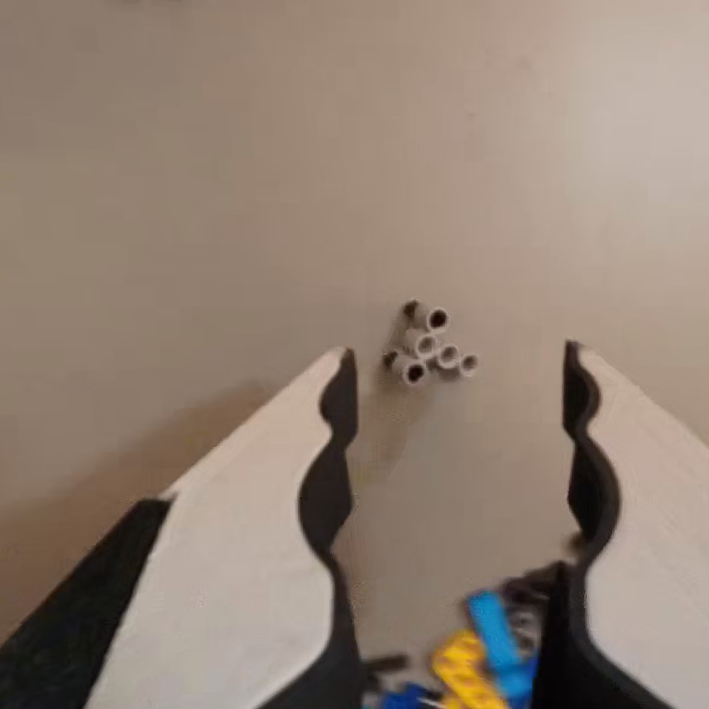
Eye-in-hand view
**Depth estimate for pixel 626,177, please. Give it in centimetres. Round it. Just the number.**
20

**How far back from the lens is pixel 652,308 (centimetres)? Round it. Just the number.**
20

**What's the camera's distance to pixel 20,653 (centimetres)? Round it. Just the number.**
8

**What's the spatial distance between pixel 20,653 and pixel 122,316 (centimetres)? Round it. Just the number.**
13

**How far is pixel 333,92 located from pixel 652,308 (centimetres)? Round it. Just the number.**
11

**Please tell me the depth of pixel 328,124 as seen from the camera. Give it in centimetres. Round it. Just the number.**
20

**Quick check: how far is pixel 626,177 from pixel 457,206 (centimetres)? Round it. Just the number.**
5

**What depth would a depth sensor at the camera report for pixel 333,92 (centimetres)? Round it. Just the number.**
20

